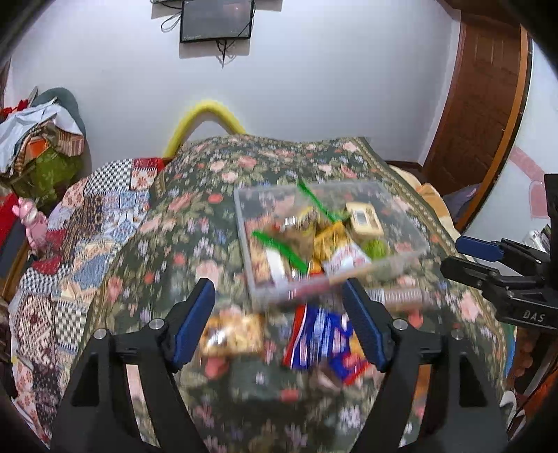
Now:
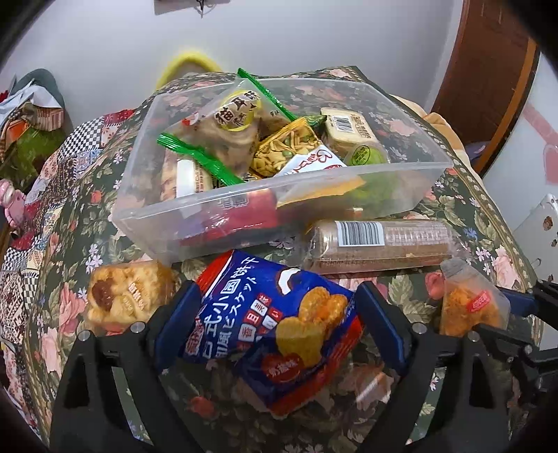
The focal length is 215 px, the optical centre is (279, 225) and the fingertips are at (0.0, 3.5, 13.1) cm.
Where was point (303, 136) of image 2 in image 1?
[340, 234]
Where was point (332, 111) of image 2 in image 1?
[353, 204]
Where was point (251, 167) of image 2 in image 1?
[313, 255]
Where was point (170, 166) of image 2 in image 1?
[259, 252]
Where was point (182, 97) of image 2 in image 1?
[252, 192]
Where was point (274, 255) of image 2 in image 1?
[323, 305]
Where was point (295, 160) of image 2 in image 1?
[338, 253]
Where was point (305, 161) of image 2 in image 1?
[343, 254]
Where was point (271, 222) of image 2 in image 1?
[325, 289]
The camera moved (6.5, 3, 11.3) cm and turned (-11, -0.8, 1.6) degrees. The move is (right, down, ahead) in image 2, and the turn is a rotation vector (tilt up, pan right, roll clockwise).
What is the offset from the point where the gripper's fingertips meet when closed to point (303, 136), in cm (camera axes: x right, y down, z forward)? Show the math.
Match in image 1: (340, 234)
Lens distortion: too large to triangulate
Depth ≈ 16.3 cm
Right of the camera ≈ 1.9 cm
Down from the camera ≈ -7.2 cm
Offset = (right, down, depth) - fingertips = (1.9, -7.2, 16.3) - (0.0, 3.5, 13.1) = (1.9, -10.7, 3.2) cm
Would the fingertips close on that exact spot? no
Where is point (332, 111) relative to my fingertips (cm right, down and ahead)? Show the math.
Match in image 1: (353, 204)
Lens distortion: too large to triangulate
Depth ≈ 21.6 cm
Right of the camera ≈ 6.0 cm
Down from the camera ≈ -13.1 cm
Offset = (right, down, depth) - fingertips = (6.0, -13.1, 21.6) - (0.0, 3.5, 13.1) = (6.0, -16.6, 8.5) cm
Would the fingertips close on that exact spot? no
